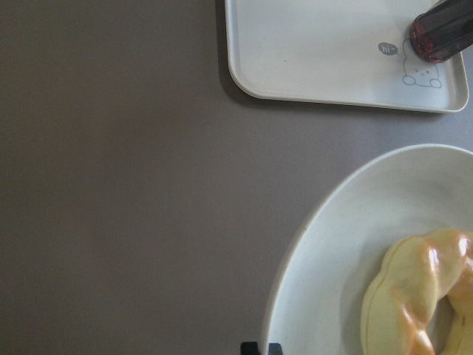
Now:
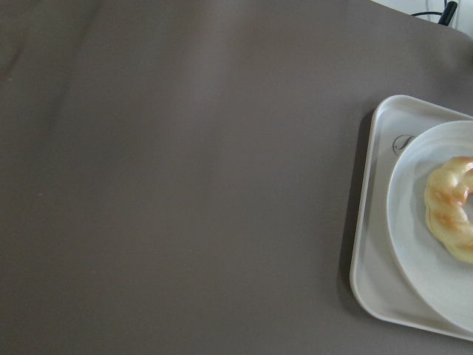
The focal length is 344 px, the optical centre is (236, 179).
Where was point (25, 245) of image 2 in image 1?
out of view
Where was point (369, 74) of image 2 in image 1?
out of view
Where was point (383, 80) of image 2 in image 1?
out of view
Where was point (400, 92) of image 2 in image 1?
out of view
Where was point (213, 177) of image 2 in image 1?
out of view
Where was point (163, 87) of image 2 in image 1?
out of view
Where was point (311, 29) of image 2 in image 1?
out of view
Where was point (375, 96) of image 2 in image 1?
out of view
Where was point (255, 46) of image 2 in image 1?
out of view
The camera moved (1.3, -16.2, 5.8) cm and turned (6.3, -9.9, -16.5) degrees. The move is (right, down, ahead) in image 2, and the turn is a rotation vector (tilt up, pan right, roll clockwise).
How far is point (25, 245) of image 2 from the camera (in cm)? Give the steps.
Match in image 1: out of view, so can't triangulate
Depth by eye ≈ 27.9 cm
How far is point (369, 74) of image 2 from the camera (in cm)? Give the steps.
Match in image 1: out of view, so can't triangulate
Depth by eye ≈ 38.7 cm
